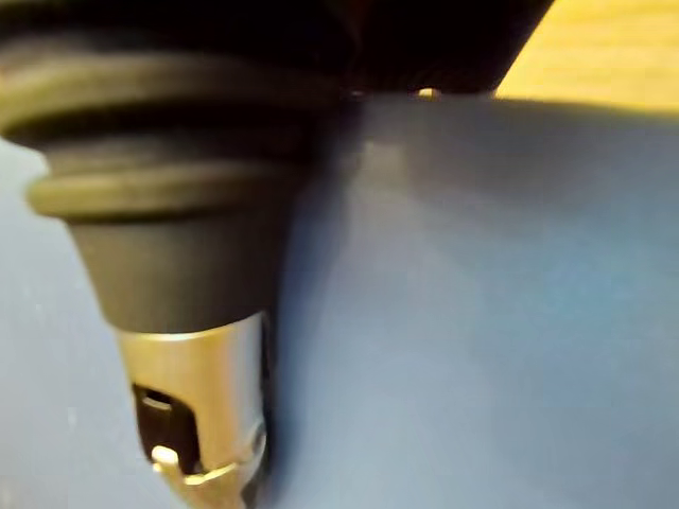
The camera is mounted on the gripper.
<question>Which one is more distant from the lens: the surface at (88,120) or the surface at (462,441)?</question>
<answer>The surface at (462,441)</answer>
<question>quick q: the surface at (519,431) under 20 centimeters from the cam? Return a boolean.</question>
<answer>True</answer>
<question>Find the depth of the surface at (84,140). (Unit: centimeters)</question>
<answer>Approx. 7.8 centimeters</answer>
